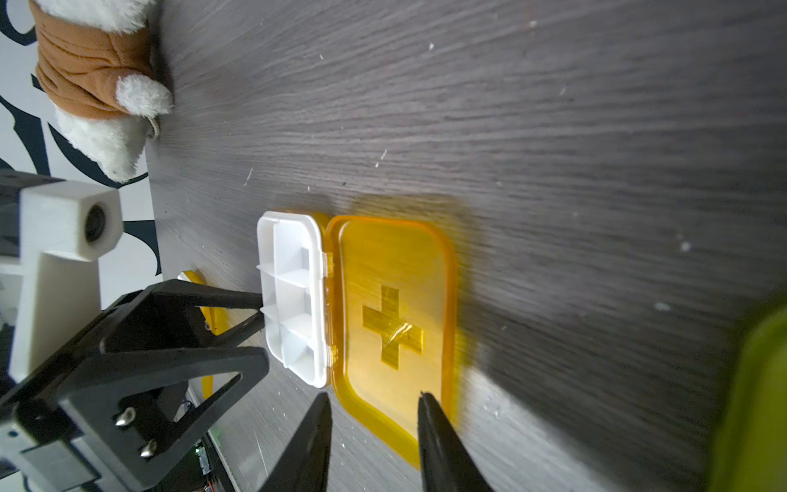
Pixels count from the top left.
The lid at (386, 263) lies roughly 5.1 cm from the fingertips.
